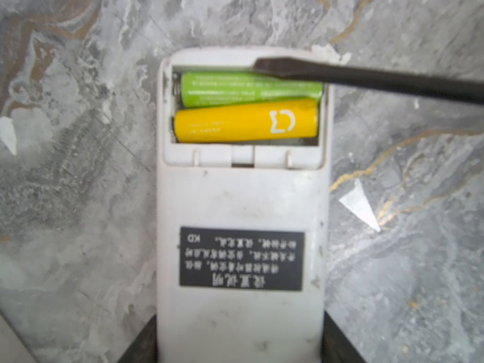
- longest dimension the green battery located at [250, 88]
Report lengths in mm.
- 42 millimetres
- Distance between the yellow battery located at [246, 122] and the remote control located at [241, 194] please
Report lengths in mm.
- 20 millimetres
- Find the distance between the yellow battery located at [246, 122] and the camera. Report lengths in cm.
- 7.2 centimetres
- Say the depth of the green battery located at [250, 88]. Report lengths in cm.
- 7.3 centimetres
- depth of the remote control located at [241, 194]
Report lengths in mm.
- 73 millimetres
